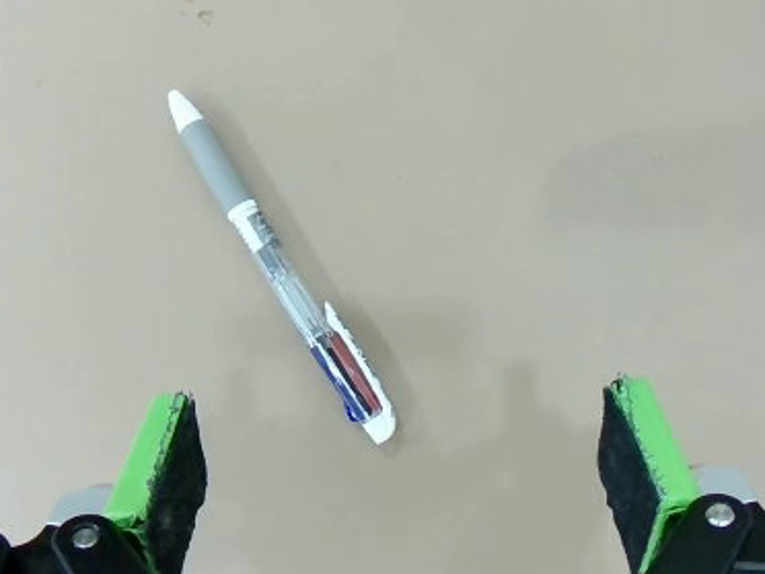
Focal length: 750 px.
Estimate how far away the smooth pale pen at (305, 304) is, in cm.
25.7
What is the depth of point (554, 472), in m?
0.231
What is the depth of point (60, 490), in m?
0.253
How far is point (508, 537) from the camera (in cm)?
23.0
